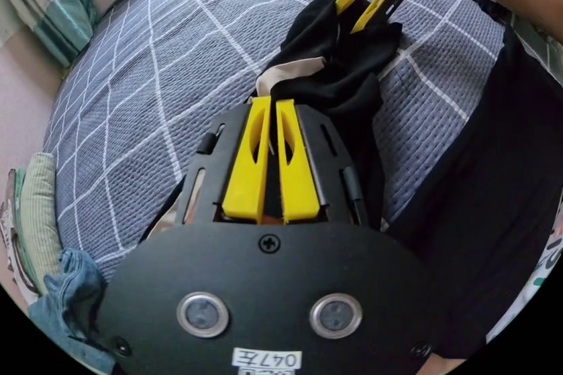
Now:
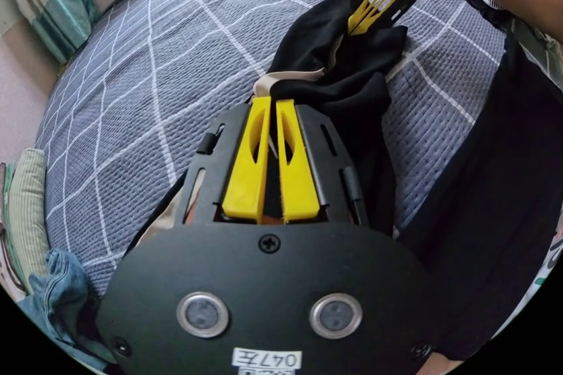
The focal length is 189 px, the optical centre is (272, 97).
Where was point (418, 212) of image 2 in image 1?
[407, 206]
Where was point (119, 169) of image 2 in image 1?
[127, 168]
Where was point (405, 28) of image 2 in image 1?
[400, 25]
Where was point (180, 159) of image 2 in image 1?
[184, 158]
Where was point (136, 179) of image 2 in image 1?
[144, 177]
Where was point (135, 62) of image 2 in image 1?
[138, 64]
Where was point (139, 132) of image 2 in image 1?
[145, 133]
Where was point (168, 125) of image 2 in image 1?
[172, 126]
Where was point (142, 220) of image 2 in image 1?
[151, 215]
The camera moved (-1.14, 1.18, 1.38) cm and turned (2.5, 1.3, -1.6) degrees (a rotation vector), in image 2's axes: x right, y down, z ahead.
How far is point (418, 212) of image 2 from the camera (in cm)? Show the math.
Match in image 1: (407, 206)
Lens distortion: too large to triangulate
Estimated depth ≈ 14.3 cm
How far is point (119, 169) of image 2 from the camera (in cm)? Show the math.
Match in image 1: (127, 168)
Lens distortion: too large to triangulate
Estimated depth ≈ 26.1 cm
